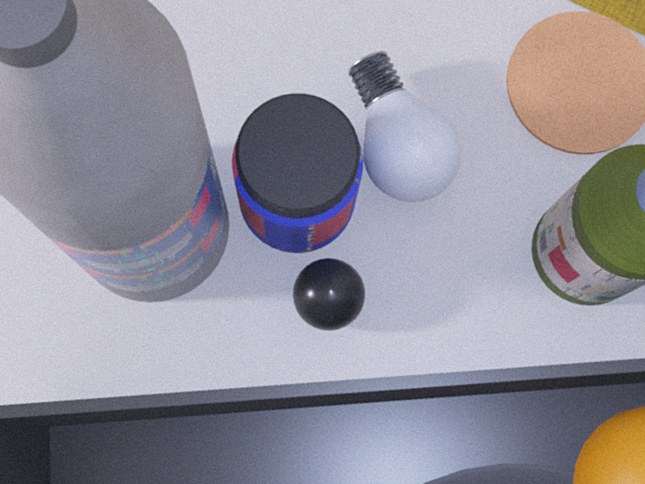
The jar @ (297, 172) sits 0.526 m from the camera.
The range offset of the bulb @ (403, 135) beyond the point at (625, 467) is 0.110 m.
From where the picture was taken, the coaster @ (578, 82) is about 0.637 m away.
